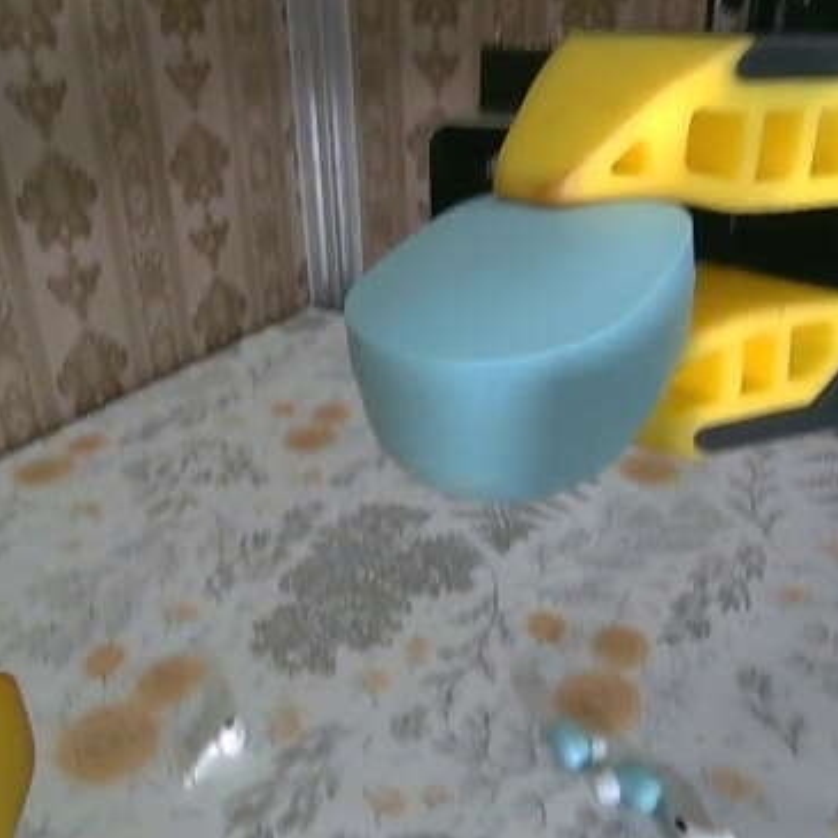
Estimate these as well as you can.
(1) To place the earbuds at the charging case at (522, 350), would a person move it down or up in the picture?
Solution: Up.
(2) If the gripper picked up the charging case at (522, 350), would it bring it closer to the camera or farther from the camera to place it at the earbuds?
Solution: Farther.
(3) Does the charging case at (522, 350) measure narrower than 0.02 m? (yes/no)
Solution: No.
